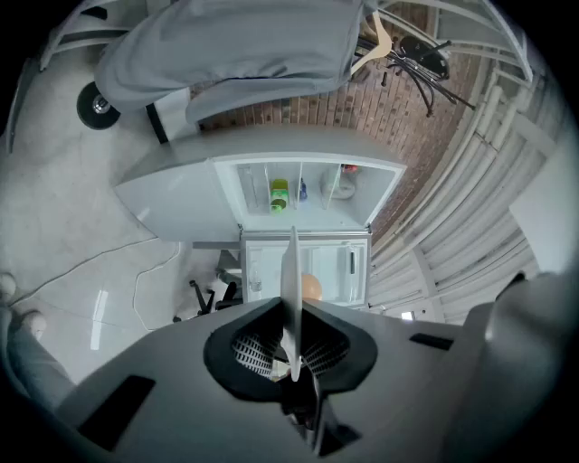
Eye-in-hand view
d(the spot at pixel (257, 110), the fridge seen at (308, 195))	66 cm.
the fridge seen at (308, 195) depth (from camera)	95 cm.
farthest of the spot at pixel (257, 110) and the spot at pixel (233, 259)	The spot at pixel (233, 259).
